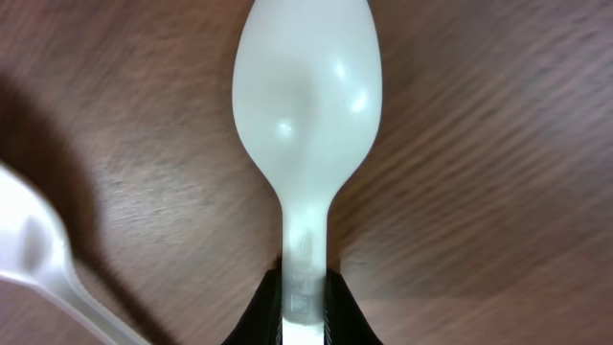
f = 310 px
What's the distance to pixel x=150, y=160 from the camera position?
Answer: 8.6 cm
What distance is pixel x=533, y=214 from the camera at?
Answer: 8.9 cm
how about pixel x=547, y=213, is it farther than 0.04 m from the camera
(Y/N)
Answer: Y
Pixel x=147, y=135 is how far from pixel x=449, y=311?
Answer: 10.8 cm
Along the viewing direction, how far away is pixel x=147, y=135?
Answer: 8.3 cm
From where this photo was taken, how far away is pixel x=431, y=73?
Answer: 7.6 cm
